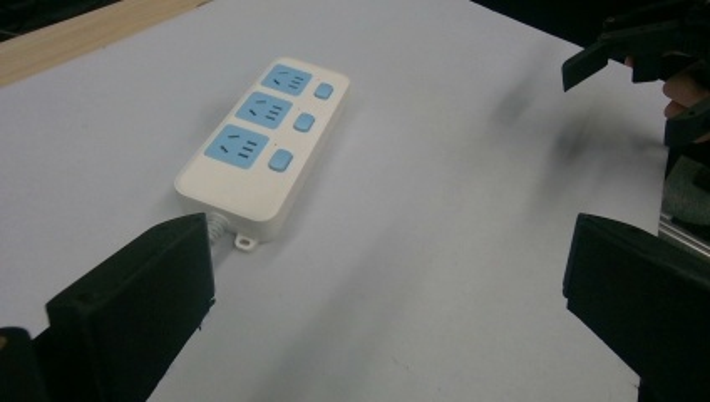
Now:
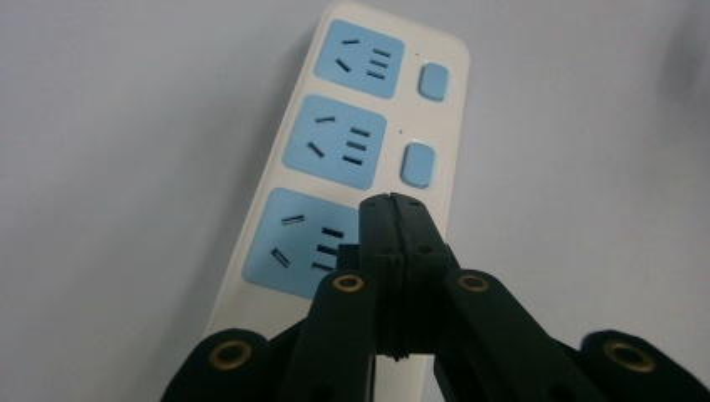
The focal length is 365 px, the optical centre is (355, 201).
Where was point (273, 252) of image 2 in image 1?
[221, 146]
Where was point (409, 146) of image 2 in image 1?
[302, 114]
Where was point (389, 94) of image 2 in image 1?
[297, 94]
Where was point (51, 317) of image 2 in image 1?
[111, 181]
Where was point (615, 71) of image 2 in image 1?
[464, 104]
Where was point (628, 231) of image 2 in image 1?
[452, 183]
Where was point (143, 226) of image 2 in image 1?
[163, 150]
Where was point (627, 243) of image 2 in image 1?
[450, 189]
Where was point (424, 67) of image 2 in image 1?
[320, 85]
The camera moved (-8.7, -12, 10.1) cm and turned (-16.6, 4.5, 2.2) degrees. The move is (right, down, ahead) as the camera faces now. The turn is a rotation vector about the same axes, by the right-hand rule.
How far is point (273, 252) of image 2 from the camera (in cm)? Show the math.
In image 1: (221, 146)
Lens distortion: small
Without the rotation = (221, 146) rotated by (16.6, -4.5, -2.2) degrees = (168, 32)
Disparity in y = 32 - 252 = -220 px
Pixels from centre = 32 - 201 = -169 px
Depth = (focal length · move down - pixels from centre · move ahead) / disparity = (365 · (-12) - (-169) · 10.1) / (-220) = (-4380 - (-1706.9)) / (-220) = -2673.1 / (-220) = 12.2 cm
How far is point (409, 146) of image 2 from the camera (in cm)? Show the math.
In image 1: (302, 114)
Lens distortion: small
Without the rotation = (302, 114) rotated by (16.6, -4.5, -2.2) degrees = (258, -9)
Disparity in y = -9 - 146 = -155 px
Pixels from centre = -9 - 201 = -210 px
Depth = (focal length · move down - pixels from centre · move ahead) / disparity = (365 · (-12) - (-210) · 10.1) / (-155) = (-4380 - (-2121)) / (-155) = -2259 / (-155) = 14.6 cm
